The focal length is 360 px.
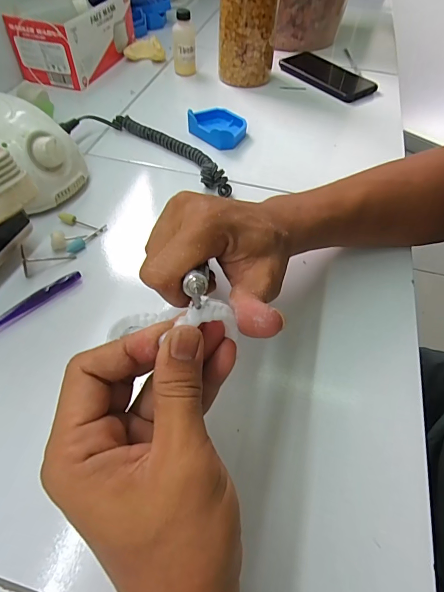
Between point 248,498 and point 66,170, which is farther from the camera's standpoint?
point 66,170

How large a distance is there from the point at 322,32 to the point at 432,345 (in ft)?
4.498

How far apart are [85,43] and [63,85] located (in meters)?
0.071

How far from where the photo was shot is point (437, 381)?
504 millimetres

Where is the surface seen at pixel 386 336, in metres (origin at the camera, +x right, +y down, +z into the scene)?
(0.147, 0.037, 0.325)

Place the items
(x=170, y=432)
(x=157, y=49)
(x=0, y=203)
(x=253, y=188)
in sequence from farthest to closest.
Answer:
1. (x=157, y=49)
2. (x=253, y=188)
3. (x=0, y=203)
4. (x=170, y=432)

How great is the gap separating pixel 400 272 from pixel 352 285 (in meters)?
0.053

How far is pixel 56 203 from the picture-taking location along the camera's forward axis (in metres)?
0.389

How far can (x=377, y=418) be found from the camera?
27.3 cm

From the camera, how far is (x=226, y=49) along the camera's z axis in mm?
562

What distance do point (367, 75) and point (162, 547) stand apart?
0.742 meters

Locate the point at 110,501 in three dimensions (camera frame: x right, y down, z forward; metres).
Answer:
(-0.046, 0.084, 0.149)

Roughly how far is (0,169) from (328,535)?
297 mm

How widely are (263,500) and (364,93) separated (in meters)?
0.611

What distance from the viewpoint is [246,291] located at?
0.693 feet

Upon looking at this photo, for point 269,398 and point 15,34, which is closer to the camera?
point 269,398

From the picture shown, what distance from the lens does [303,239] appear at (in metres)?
0.288

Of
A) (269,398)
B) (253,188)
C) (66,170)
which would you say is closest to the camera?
(269,398)

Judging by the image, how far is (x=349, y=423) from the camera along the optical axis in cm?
27.2

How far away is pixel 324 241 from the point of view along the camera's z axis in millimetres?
310

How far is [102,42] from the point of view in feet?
1.914

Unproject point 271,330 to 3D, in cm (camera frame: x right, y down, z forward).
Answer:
(2.6, 1.8, 18.9)

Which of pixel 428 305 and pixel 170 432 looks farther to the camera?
pixel 428 305
